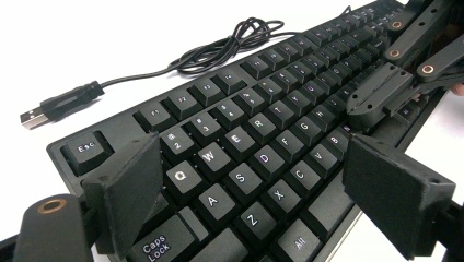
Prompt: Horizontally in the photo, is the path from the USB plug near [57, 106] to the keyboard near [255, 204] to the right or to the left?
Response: Right.

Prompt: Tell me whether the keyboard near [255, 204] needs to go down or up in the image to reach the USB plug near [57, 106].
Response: Up.

